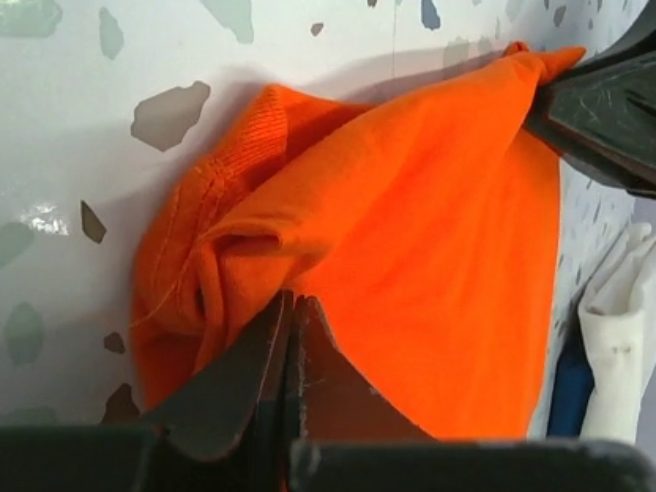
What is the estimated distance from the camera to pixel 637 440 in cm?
78.2

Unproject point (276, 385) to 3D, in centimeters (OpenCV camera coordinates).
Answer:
(-0.7, 2.0, 9.1)

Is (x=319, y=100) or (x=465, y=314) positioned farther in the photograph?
(x=465, y=314)

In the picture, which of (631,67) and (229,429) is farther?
(631,67)

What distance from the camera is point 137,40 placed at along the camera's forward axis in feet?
0.368

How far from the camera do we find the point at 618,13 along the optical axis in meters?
0.407

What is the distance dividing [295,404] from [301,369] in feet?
0.041

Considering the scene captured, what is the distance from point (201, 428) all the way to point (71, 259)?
54 millimetres

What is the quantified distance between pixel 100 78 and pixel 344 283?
0.299ft

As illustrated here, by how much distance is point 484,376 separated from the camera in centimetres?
26.4

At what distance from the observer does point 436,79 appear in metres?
0.212

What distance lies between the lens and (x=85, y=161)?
0.361 feet

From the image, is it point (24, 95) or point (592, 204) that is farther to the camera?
point (592, 204)

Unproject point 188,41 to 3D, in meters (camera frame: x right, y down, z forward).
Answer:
(-0.028, -0.041, 0.122)

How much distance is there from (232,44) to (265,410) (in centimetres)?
8.4

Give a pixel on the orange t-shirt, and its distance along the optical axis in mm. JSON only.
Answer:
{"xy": [428, 245], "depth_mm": 203}

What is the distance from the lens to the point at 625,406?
0.467 m

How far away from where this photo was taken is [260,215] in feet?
0.421
